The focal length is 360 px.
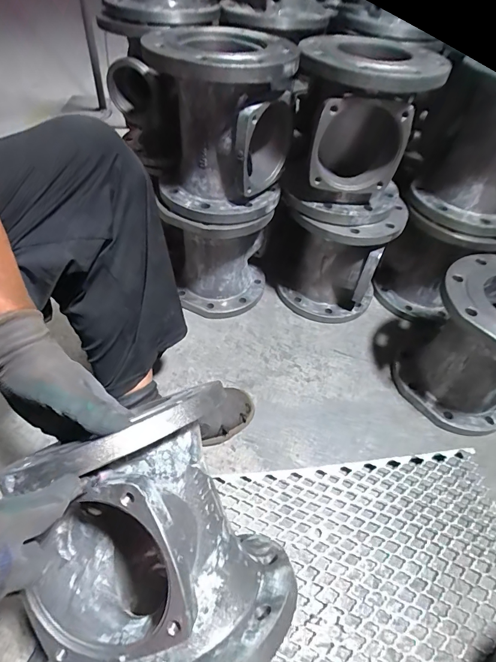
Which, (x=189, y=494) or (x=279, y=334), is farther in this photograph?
(x=279, y=334)

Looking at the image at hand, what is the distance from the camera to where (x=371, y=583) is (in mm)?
532

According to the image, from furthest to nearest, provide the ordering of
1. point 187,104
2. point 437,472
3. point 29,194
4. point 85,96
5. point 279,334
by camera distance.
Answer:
point 85,96, point 279,334, point 437,472, point 187,104, point 29,194

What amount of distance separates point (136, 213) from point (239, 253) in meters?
0.366

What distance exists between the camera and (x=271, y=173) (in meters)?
0.719

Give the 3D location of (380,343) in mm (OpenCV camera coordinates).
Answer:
(311, 29, 848)

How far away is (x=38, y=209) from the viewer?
37.2cm

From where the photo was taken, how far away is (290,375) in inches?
30.22

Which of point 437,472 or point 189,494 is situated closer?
point 189,494

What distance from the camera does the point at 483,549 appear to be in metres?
0.569

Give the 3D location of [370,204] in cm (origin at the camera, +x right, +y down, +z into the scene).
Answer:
(23.8, -24.6, 69.9)

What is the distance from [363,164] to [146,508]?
798 mm

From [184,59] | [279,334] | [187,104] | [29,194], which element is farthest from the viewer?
[279,334]

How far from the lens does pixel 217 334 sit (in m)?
0.832

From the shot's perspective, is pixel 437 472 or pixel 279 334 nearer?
pixel 437 472

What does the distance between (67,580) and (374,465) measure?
486mm

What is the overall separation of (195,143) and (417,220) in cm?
47.7

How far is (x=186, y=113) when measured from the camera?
0.592m

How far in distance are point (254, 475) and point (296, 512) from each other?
0.087 meters

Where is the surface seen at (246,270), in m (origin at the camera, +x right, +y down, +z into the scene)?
(-0.004, -0.150, 0.895)

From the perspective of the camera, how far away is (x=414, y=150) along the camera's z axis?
908mm

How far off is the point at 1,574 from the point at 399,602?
54.5cm

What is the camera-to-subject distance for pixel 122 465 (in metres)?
0.338
